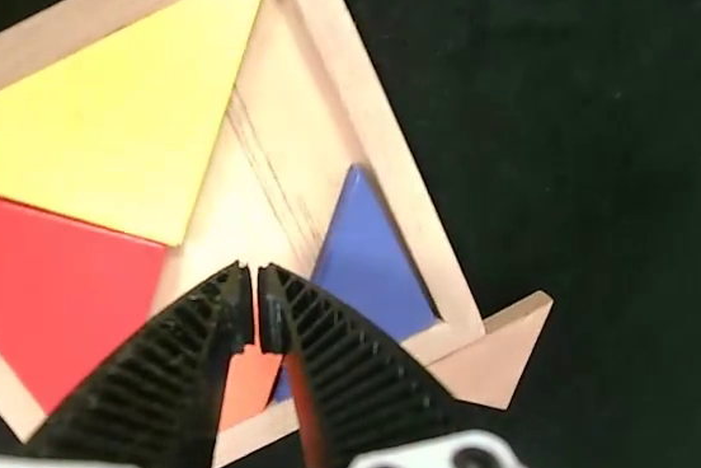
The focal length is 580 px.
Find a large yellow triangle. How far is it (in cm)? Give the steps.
Location: (102, 139)
Edges: (80, 51), (176, 243)
Size in pixels = √((176 - 80)² + (243 - 51)²) = 215 px
Physical size ≈ 5.0 cm
Distance from the camera = focal length · physical size / size in pixels = 580 · 5.0 / 215 = 13.5 cm
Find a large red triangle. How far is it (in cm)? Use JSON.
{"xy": [55, 288], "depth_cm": 14.3}
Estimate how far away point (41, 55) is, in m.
0.130
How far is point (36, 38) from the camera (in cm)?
12.9
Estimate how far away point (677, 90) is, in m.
0.158
